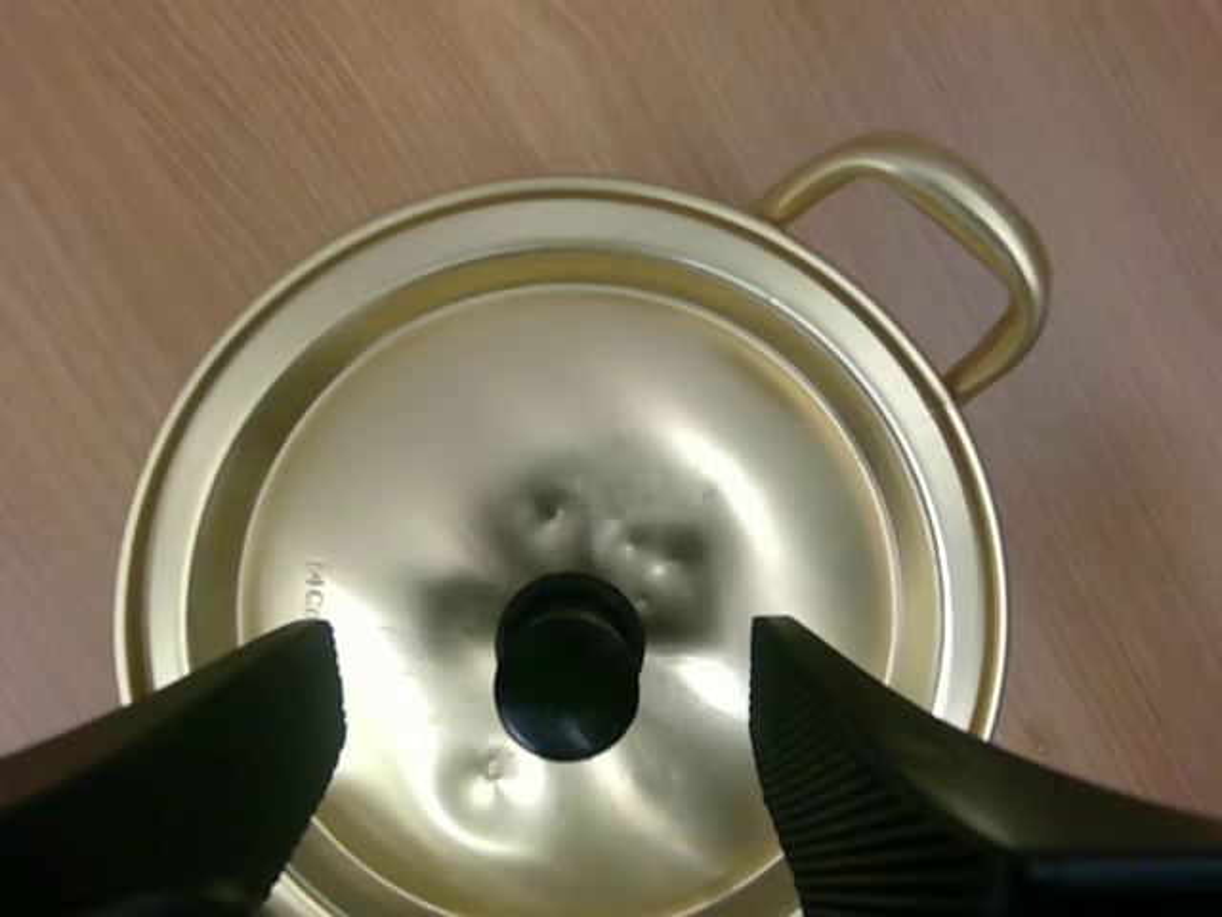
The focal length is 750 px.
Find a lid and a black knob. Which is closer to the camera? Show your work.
Lid: at (575, 423), depth: about 14.8 cm
Black knob: at (568, 661), depth: about 11.6 cm
Depths: 11.6 < 14.8
Closer to the camera: black knob
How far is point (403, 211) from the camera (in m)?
0.136
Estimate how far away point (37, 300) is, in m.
0.200
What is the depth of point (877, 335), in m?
0.140
